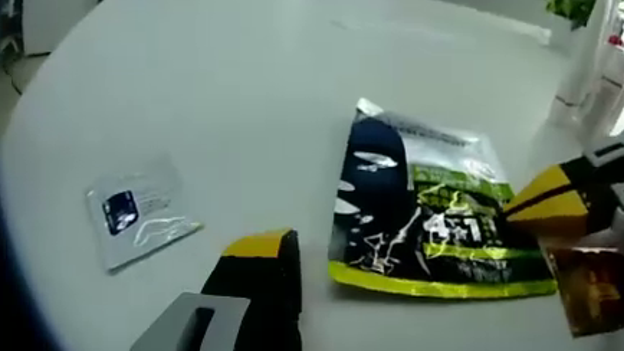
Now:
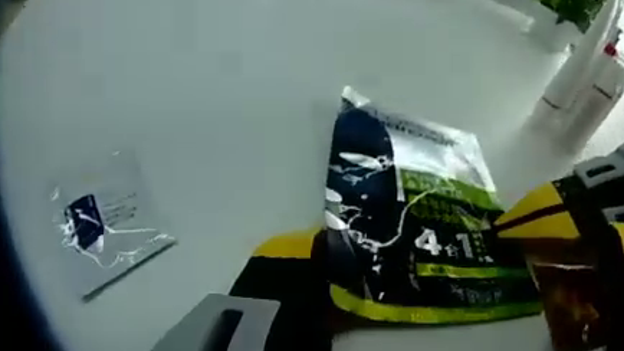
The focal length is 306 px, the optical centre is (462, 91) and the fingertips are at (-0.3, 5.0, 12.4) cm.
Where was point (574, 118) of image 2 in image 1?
[588, 112]
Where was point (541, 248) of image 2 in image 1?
[554, 231]
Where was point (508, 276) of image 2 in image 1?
[518, 257]
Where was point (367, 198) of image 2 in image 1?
[378, 188]
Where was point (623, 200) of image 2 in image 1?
out of view
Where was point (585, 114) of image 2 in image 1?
[598, 106]
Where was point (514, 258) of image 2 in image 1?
[525, 240]
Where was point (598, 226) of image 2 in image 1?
[608, 202]
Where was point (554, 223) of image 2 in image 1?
[562, 203]
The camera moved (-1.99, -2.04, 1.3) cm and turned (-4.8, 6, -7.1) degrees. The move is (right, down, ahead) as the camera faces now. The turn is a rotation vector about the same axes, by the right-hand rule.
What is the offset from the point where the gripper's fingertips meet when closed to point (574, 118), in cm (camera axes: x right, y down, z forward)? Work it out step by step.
Match in image 1: (588, 112)
Lens distortion: too large to triangulate
Estimated depth: about 32.9 cm
Right of the camera: about 12.7 cm
Down from the camera: about 3.0 cm
Offset = (right, down, depth) - fingertips = (12.7, 3.0, 32.9) - (-0.3, 5.0, 12.4) = (13.0, -2.0, 20.5) cm
Is that point where the fingertips would close? no
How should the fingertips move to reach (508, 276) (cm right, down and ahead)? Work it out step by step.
Match in image 1: (518, 257)
Lens distortion: too large to triangulate
Estimated depth: about 14.0 cm
Right of the camera: about 2.4 cm
Down from the camera: about 9.8 cm
Offset = (right, down, depth) - fingertips = (2.4, 9.8, 14.0) - (-0.3, 5.0, 12.4) = (2.7, 4.8, 1.6) cm
Is that point where the fingertips would close? no
